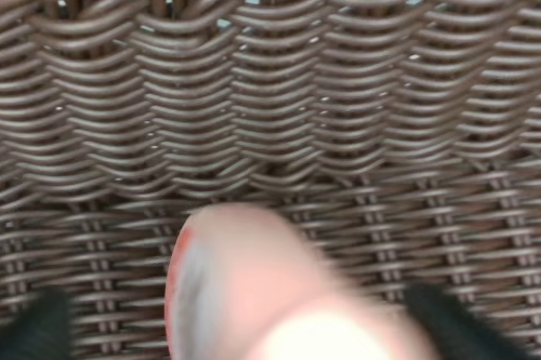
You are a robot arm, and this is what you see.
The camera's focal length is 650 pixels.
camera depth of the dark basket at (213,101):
6.3 inches.
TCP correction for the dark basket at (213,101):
Left: 0.2 inches / up: 0.9 inches.
